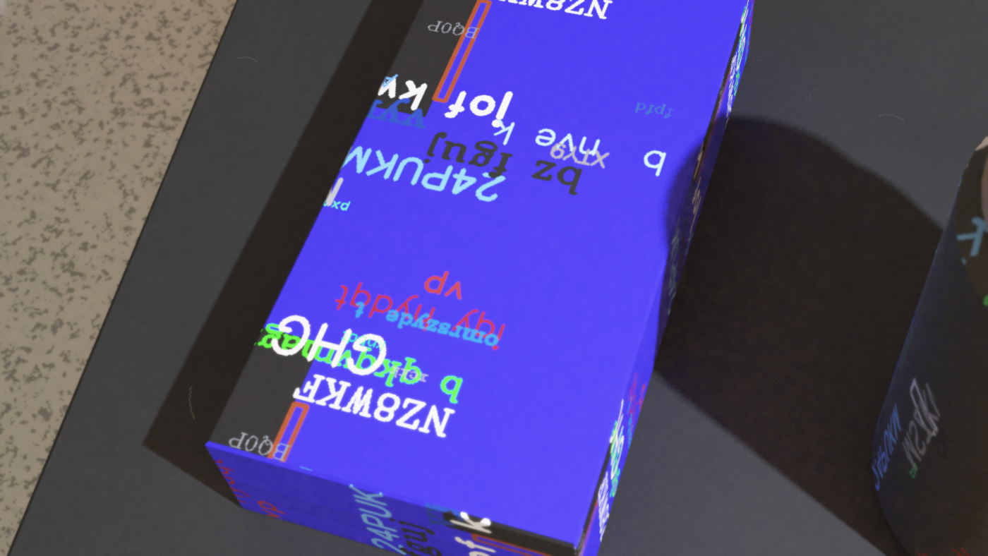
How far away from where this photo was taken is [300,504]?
30.9 centimetres

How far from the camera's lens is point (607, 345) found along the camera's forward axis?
0.30 m

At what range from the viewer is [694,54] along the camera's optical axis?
0.35 metres

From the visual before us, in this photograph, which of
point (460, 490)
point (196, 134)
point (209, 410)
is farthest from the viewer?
point (196, 134)

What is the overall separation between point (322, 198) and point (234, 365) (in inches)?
2.29

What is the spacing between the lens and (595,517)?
0.29m

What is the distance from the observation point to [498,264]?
12.43 inches

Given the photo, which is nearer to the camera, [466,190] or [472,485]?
[472,485]

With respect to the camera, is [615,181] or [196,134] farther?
[196,134]

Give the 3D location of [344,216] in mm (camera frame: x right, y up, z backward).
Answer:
(-38, 15, -328)

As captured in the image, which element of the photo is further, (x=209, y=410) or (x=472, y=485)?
(x=209, y=410)

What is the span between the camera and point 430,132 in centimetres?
34.1

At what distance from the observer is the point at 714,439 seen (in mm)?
326

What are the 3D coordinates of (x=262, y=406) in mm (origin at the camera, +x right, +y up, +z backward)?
(-53, -29, -300)

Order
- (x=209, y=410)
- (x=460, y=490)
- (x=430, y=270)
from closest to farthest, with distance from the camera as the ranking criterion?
(x=460, y=490) < (x=430, y=270) < (x=209, y=410)

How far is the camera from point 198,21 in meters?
1.48

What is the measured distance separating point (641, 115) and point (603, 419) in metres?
0.09

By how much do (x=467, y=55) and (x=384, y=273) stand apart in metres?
0.07

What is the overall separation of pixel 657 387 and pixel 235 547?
11.3 cm

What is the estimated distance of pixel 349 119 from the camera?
0.39 meters

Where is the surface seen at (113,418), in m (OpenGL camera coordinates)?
(-0.100, -0.037, -0.344)

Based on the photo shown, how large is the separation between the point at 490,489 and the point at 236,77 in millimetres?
183

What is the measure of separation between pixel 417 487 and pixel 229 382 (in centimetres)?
8.4
